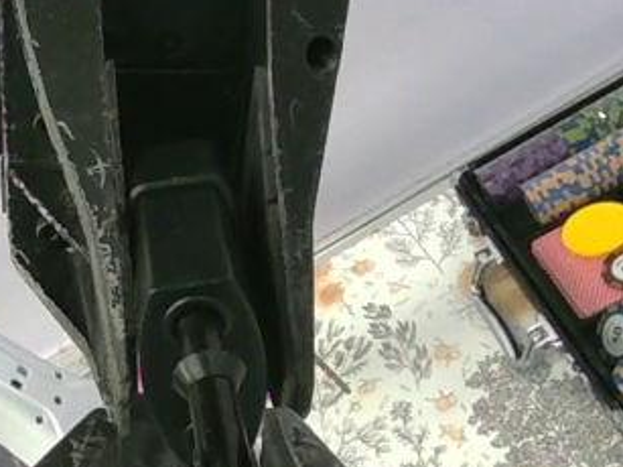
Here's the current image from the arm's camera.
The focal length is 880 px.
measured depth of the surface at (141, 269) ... 17.5 centimeters
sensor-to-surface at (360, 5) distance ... 79.7 centimeters
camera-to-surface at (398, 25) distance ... 81.8 centimeters
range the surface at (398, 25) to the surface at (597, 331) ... 34.9 centimeters
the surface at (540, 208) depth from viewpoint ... 68.7 centimeters
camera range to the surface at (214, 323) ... 16.1 centimeters
